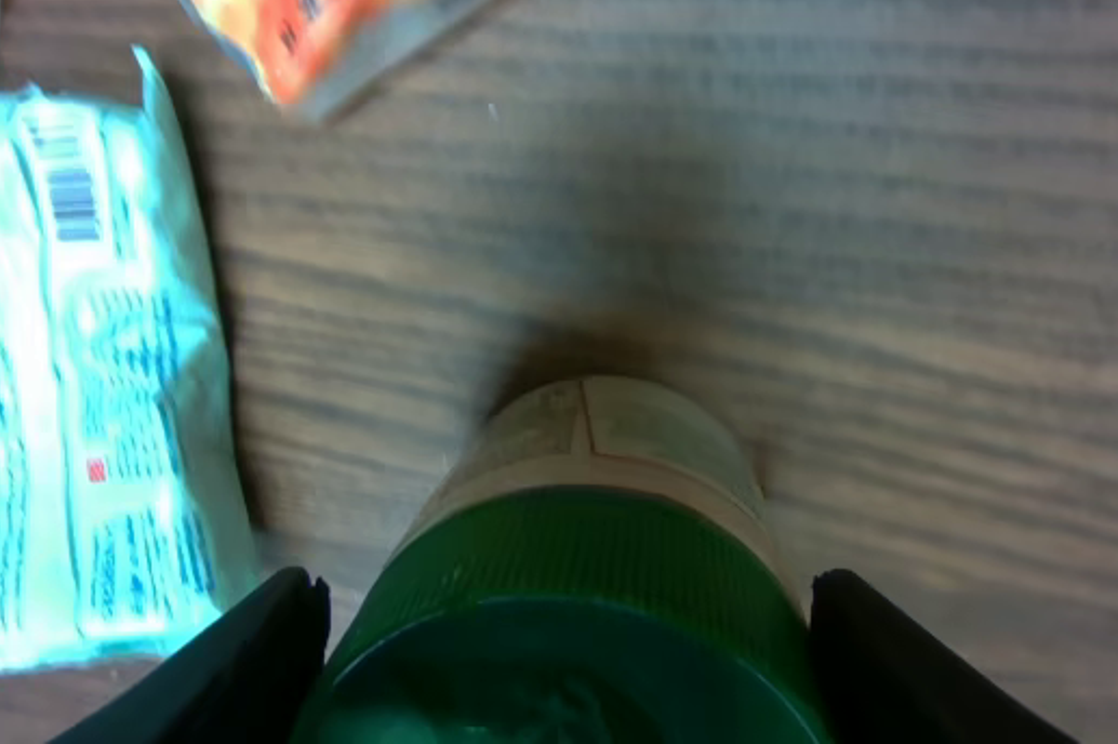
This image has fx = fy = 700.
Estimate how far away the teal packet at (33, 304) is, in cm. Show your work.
True span ~ 11.2 cm
Edges: (4, 95), (83, 661)
Span in the image = sqrt((83 - 4)**2 + (661 - 95)**2) = 571 px
Depth = focal length * true span / span in the image = 700 * 11.2 / 571 = 13.7 cm
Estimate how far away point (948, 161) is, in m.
0.136
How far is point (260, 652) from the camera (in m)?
0.074
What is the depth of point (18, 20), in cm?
14.5
